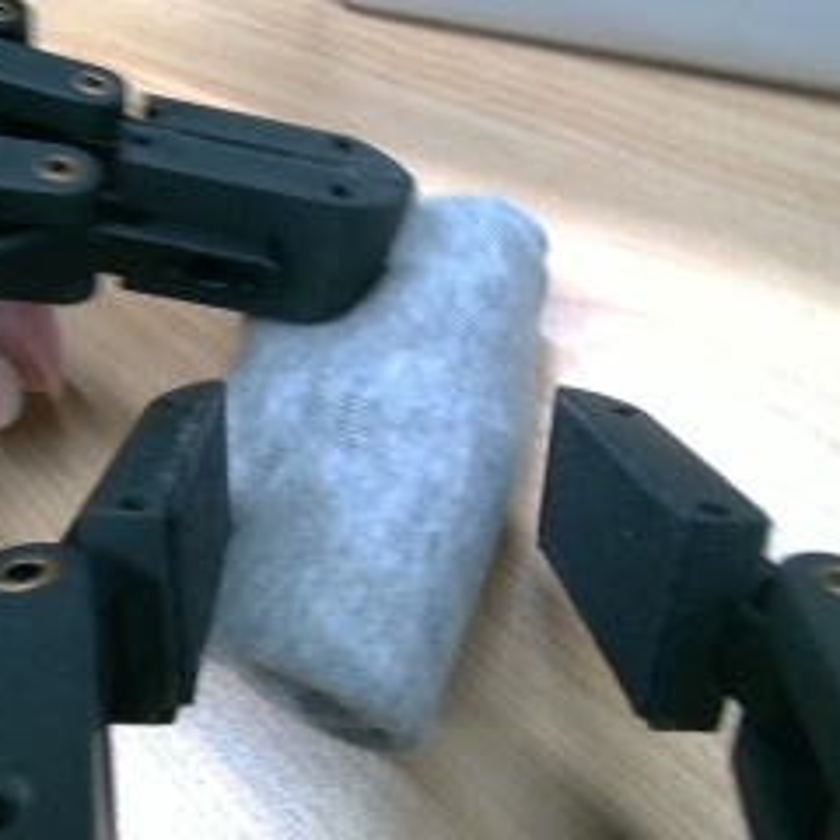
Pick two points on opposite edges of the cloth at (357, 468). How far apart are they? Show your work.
Actual size ≈ 6.7 cm
Opposite edges: (291, 690), (439, 197)
Size in pixels = √((439 − 291)² + (690 − 197)²) = 515 px
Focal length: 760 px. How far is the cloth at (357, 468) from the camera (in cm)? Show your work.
Depth = focal length × actual size ÷ size in pixels = 760 × 6.7 ÷ 515 = 9.9 cm
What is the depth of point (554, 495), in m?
0.09
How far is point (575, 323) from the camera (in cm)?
13.5
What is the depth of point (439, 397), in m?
0.09
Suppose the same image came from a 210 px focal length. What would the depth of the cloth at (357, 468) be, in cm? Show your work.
Depth = focal length × actual size ÷ size in pixels = 210 × 6.7 ÷ 515 = 2.7 cm
